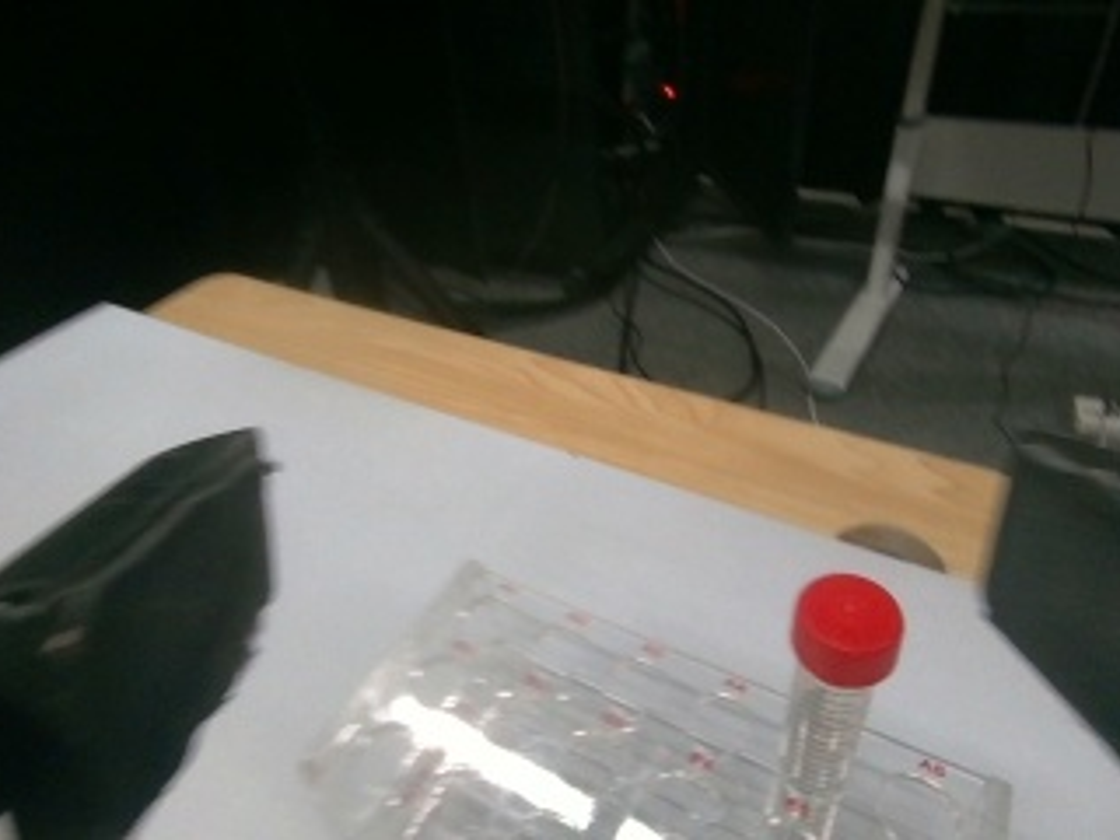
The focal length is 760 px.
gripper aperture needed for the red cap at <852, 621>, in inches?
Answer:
I'd say 0.8in.
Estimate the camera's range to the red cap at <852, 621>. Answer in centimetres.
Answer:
Depth: 14.9cm.
